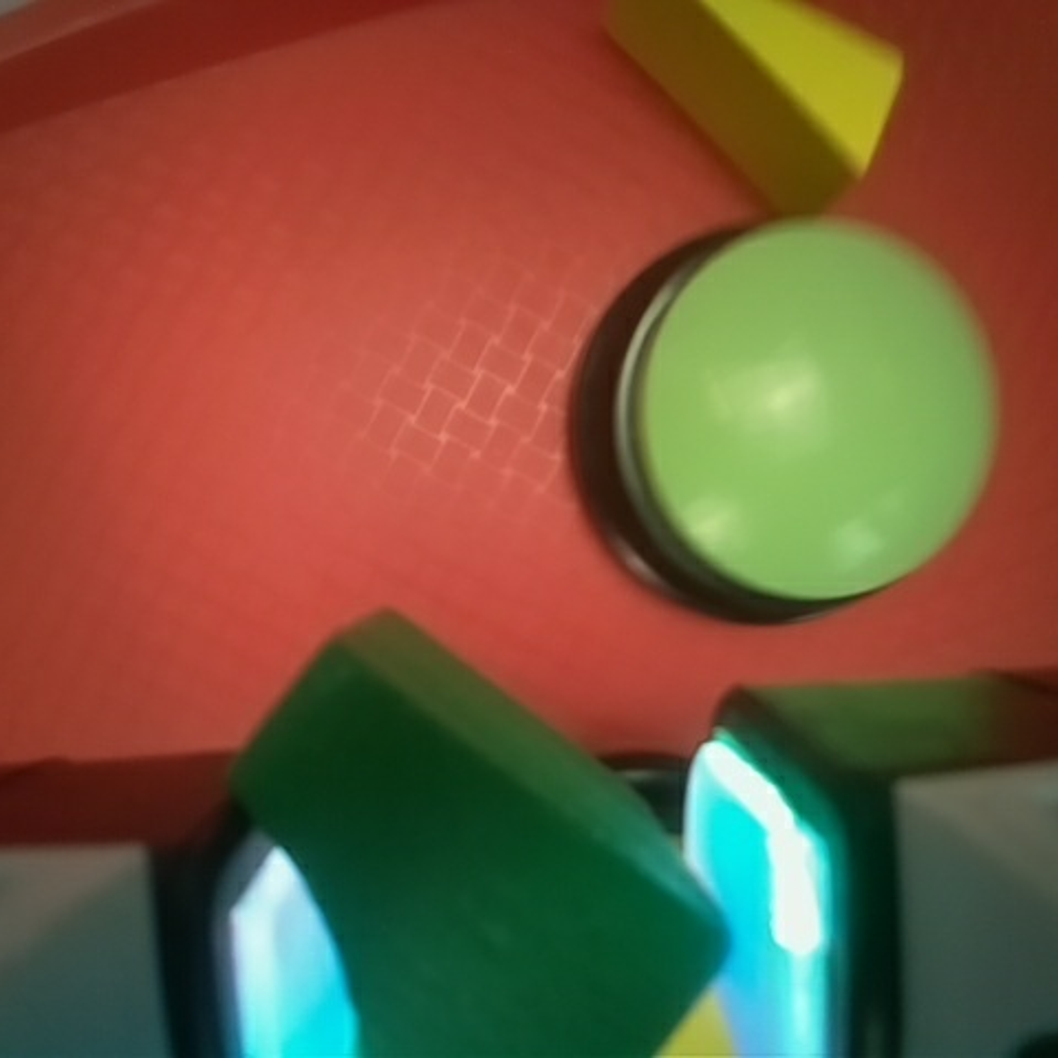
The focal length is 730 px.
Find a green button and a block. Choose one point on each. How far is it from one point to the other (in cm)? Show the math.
Green button: at (812, 406), depth ≈ 12.6 cm
Block: at (787, 87), depth ≈ 12.8 cm
Difference in the image plane ≈ 5.9 cm
Depth difference = 12.8 - 12.6 = 0.2 cm
Distance = √(difference in the image plane² + depth difference²) = √(5.9² + 0.2²) = 5.9 cm
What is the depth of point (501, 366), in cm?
16.0
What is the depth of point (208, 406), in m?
0.15
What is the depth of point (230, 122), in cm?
15.0
